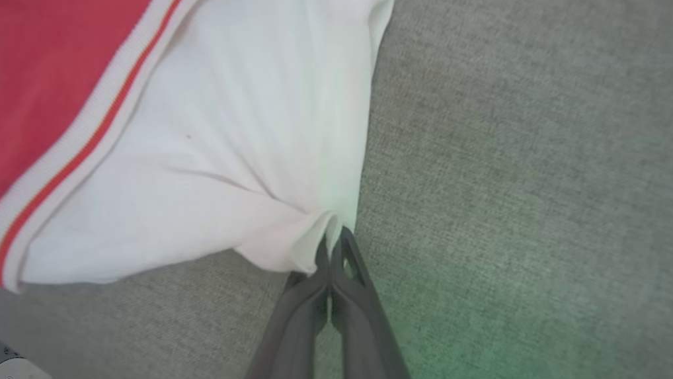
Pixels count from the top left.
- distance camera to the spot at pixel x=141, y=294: 10.7 cm
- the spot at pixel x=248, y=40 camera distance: 10.5 cm
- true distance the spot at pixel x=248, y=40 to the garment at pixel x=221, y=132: 3.2 cm
